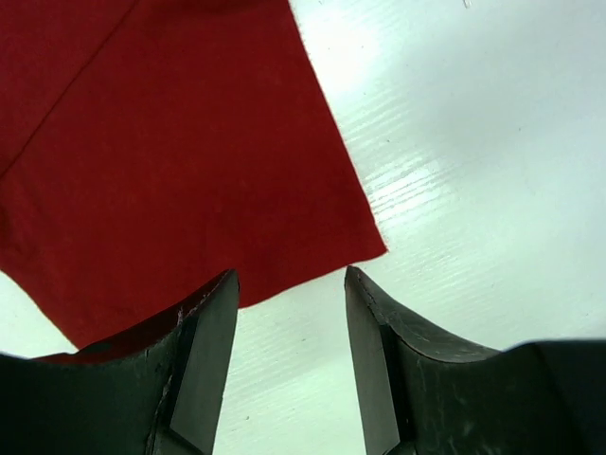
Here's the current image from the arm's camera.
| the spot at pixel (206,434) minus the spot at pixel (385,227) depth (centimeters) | -11.2 |
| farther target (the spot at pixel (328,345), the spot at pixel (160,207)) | spot at pixel (328,345) |
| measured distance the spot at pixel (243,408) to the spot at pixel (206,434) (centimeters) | 15.1 |
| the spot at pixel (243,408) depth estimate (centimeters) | 24.0 |
